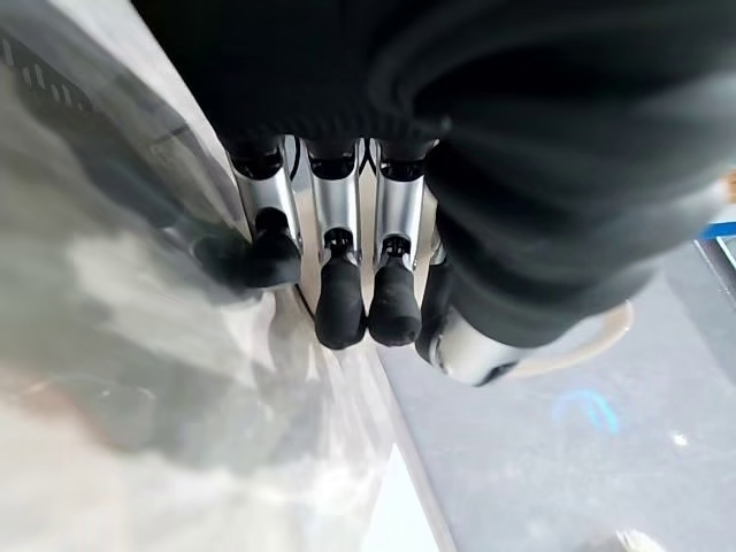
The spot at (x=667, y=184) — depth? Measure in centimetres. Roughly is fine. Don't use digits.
five centimetres
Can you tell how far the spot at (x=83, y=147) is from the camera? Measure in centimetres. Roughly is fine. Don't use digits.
seven centimetres
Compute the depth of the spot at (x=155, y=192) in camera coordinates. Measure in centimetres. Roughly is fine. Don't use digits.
nine centimetres
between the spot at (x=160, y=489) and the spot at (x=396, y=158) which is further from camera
the spot at (x=396, y=158)
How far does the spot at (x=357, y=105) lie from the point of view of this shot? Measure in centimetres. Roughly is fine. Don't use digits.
six centimetres
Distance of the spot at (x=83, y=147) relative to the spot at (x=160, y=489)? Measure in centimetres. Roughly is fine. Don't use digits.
six centimetres
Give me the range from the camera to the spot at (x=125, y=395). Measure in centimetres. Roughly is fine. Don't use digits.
six centimetres
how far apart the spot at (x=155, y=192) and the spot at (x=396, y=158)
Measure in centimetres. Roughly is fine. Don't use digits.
seven centimetres
